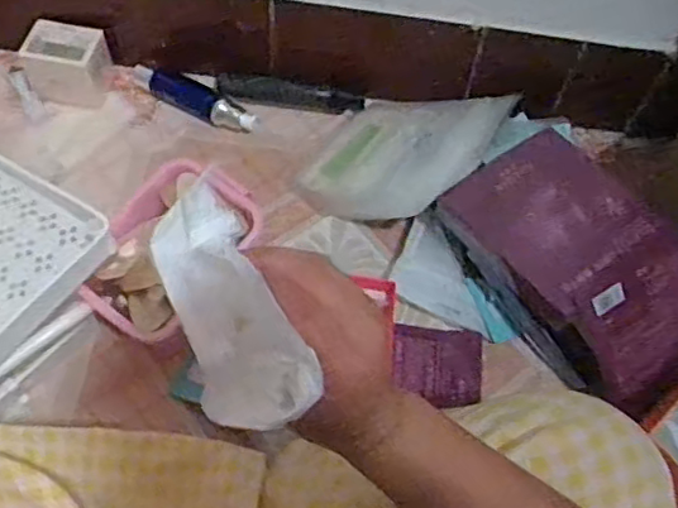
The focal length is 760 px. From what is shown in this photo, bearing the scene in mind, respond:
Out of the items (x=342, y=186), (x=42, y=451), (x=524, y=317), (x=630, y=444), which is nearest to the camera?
(x=630, y=444)

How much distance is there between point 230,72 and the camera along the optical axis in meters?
0.853

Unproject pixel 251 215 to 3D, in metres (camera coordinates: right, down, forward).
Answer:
(-0.080, -0.035, 0.689)

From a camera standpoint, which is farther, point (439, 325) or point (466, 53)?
point (466, 53)

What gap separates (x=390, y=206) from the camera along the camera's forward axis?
77.3 centimetres

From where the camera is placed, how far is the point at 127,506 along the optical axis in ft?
1.781

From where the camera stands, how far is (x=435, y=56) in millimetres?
836

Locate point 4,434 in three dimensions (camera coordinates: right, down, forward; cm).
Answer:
(-23.3, 12.5, 52.4)

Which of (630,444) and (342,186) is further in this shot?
(342,186)

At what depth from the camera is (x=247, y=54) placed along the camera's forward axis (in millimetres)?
841

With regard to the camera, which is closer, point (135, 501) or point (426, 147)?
point (135, 501)

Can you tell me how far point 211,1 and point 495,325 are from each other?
1.478 ft

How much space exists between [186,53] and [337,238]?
273mm

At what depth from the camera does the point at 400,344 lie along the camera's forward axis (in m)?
0.720

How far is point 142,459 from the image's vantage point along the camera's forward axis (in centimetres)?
56.2

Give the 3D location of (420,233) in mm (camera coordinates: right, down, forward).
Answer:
(82, -21, 763)

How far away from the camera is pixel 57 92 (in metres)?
0.837

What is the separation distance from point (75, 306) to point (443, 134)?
0.400 meters

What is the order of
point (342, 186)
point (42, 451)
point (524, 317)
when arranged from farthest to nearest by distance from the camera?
1. point (342, 186)
2. point (524, 317)
3. point (42, 451)

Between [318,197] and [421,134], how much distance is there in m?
0.127

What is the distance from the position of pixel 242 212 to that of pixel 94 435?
0.772 feet

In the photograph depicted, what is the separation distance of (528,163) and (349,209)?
0.186 m

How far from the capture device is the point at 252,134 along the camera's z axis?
0.832 m
